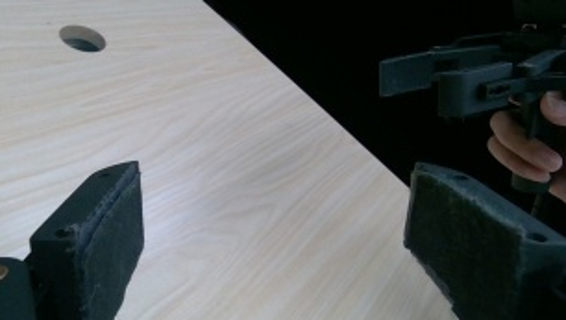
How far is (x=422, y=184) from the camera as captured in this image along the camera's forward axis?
99mm

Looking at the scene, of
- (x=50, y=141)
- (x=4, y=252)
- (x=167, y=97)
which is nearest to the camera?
(x=4, y=252)

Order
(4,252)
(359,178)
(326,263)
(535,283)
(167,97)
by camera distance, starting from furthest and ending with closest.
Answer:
(359,178) → (167,97) → (326,263) → (4,252) → (535,283)

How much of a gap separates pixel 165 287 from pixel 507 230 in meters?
0.261

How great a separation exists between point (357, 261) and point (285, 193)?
0.099 meters

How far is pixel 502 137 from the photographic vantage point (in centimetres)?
29.9

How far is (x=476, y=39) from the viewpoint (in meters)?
0.305

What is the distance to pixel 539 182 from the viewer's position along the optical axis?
300 mm

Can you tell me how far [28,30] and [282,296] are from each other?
0.369m

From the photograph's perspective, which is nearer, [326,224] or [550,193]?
[550,193]

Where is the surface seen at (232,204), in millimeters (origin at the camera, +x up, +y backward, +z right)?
(-42, -376, -49)

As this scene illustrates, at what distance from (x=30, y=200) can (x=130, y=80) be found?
0.185 meters

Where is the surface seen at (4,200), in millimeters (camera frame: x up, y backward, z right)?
(-29, -268, -201)

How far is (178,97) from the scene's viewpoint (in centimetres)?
44.1

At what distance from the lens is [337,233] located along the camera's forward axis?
42.3 cm

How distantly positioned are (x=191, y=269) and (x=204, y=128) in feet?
0.557

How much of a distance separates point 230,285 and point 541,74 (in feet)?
0.817

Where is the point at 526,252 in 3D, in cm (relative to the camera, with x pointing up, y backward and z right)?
(-1.6, -7.3, 4.1)

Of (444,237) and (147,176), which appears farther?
(147,176)

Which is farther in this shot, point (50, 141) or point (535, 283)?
point (50, 141)

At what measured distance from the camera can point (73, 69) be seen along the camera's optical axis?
388 mm

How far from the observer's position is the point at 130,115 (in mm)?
386

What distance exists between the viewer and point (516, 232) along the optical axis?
0.243 ft
